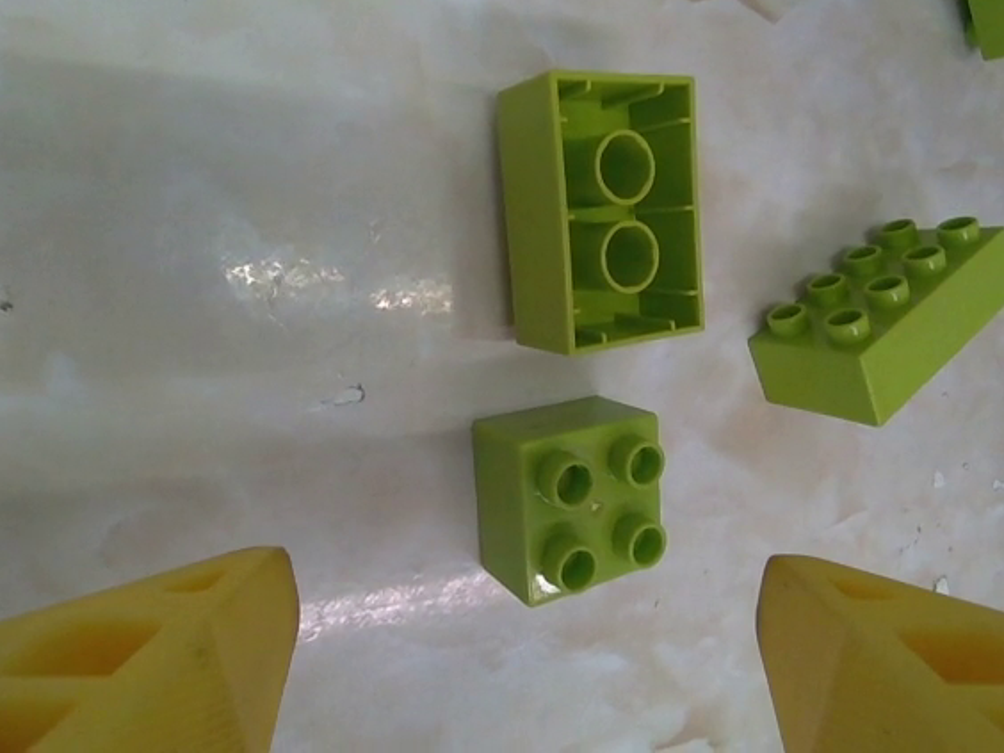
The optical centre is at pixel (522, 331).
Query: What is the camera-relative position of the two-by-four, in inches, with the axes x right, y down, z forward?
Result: (3.2, -0.1, 6.2)
